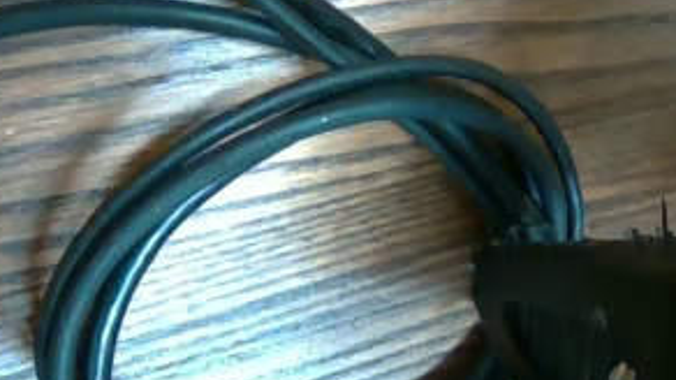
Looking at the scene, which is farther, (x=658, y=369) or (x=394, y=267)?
(x=394, y=267)

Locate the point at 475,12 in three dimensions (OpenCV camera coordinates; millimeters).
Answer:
(26, -32, 141)

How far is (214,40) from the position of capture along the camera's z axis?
0.13 m

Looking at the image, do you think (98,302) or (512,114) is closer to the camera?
(98,302)

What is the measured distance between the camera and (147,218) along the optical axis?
0.400ft

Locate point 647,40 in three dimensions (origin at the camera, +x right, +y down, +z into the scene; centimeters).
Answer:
(6.5, -3.1, 15.6)

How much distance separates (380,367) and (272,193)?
0.04m

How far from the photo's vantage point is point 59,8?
11.5 cm

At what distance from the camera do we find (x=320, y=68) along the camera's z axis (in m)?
0.13

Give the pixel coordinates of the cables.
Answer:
[77, 318]

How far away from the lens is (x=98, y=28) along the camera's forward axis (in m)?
0.12

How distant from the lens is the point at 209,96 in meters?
0.13

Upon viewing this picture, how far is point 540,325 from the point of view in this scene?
0.13 metres

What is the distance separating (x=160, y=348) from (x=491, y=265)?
0.06 meters

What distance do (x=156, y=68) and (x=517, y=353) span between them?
7.8 centimetres

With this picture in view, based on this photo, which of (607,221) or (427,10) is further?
(607,221)

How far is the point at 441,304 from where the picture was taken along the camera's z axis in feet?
0.50
